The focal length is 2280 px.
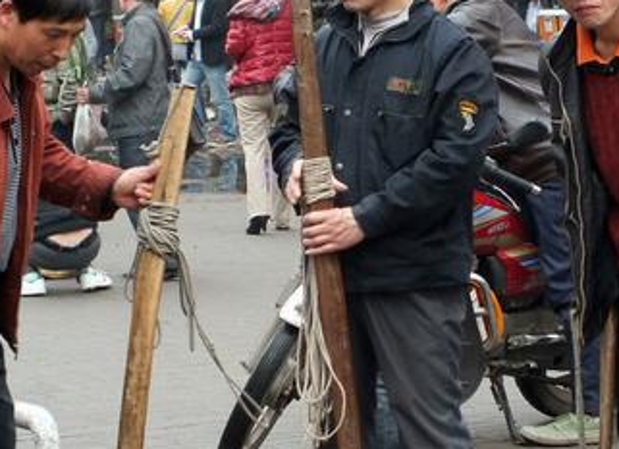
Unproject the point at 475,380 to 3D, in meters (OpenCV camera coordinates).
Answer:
(0.61, 0.58, 8.41)

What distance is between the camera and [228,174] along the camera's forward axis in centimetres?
2141

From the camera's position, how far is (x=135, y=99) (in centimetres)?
1477

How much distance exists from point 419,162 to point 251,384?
2148 mm

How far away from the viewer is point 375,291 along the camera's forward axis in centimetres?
641

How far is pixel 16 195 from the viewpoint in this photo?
20.0 feet

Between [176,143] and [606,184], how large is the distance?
3.77ft

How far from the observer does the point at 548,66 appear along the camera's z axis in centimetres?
610

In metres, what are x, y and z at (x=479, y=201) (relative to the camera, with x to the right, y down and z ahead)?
(0.66, -0.09, 8.91)

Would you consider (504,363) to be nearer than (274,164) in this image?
No

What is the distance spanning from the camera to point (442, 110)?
6.35 metres

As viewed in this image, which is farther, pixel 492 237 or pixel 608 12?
pixel 492 237

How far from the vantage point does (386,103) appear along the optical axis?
21.0 ft

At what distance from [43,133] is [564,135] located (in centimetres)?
141

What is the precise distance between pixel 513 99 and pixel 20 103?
282 cm

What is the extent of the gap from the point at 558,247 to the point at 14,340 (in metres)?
3.23

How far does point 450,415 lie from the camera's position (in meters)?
6.46

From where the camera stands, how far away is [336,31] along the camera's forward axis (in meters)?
6.57

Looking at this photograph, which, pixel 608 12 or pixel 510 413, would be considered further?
pixel 510 413

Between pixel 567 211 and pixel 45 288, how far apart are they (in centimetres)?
822

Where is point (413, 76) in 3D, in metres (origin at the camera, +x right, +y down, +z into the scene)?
(0.29, -0.41, 6.37)
